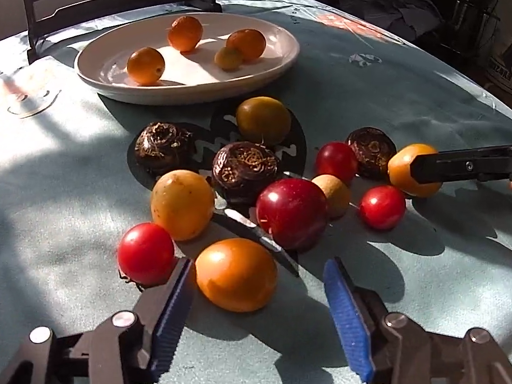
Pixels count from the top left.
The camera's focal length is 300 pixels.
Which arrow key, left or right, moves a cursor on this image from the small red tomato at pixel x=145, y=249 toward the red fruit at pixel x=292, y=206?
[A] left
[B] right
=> B
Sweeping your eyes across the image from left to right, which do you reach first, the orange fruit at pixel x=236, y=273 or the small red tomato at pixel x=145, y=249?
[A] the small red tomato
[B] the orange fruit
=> A
